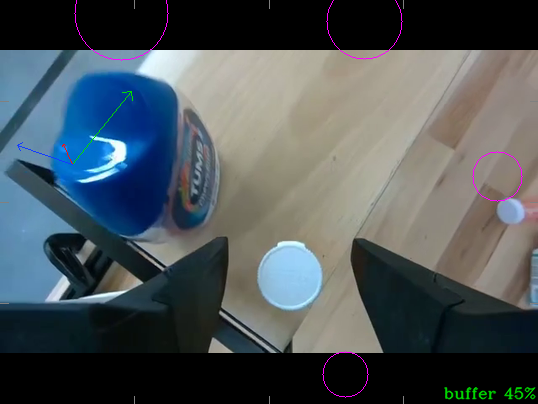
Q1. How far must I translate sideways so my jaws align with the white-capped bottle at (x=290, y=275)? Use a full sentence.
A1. Compared with the fingertips, the white-capped bottle at (x=290, y=275) sits off to the side by 0.2 cm to the left.

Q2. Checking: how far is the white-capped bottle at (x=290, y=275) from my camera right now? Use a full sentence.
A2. The distance between the lens and the white-capped bottle at (x=290, y=275) is 11.0 cm.

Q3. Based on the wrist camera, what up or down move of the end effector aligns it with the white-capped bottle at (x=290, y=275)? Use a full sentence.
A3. The TCP, moving up or down in the tool frame to center on the white-capped bottle at (x=290, y=275), needs to go 0.9 cm down.

